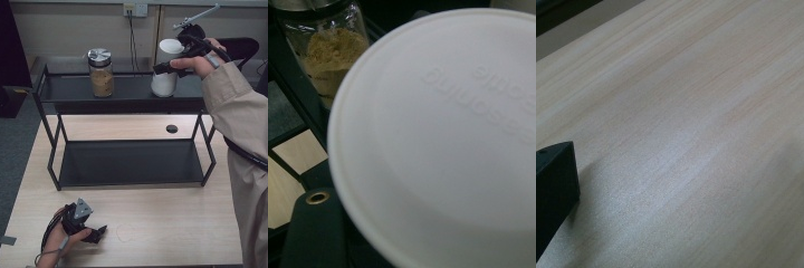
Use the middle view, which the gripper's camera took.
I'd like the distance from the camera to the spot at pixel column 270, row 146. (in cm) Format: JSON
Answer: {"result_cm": 57.1}
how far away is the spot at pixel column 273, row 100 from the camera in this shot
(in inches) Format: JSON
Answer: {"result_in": 62.9}
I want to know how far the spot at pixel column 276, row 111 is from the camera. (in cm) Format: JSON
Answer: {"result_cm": 154.2}
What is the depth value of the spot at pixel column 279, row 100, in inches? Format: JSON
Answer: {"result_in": 62.8}
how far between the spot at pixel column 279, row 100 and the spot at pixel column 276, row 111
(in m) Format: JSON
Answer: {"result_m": 0.091}
